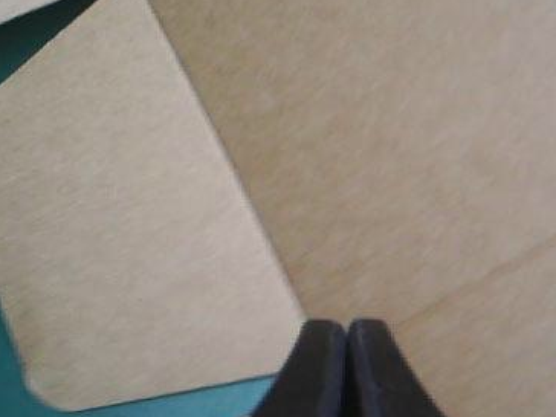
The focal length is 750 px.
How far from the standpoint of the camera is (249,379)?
28.3cm

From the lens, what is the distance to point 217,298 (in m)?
0.291

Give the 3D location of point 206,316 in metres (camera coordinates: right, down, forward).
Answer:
(-0.026, 0.041, 0.289)

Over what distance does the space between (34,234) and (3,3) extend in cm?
10.0

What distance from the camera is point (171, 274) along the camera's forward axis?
29.5 cm

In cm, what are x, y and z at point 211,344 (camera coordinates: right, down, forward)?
(-2.4, 5.0, 28.6)

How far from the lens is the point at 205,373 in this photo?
282 mm

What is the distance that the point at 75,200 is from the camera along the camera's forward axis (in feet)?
1.002

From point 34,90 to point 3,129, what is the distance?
0.020 meters

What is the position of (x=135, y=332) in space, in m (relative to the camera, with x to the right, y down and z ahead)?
(-0.053, 0.046, 0.288)

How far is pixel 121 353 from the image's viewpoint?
0.937ft

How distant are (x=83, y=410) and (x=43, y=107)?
0.402 feet

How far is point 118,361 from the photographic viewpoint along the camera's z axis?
285mm

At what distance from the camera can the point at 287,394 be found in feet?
0.309

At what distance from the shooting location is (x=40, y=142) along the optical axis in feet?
1.029

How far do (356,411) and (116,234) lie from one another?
0.218 metres

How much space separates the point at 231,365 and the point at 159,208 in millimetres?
68

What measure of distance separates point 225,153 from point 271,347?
0.080 m
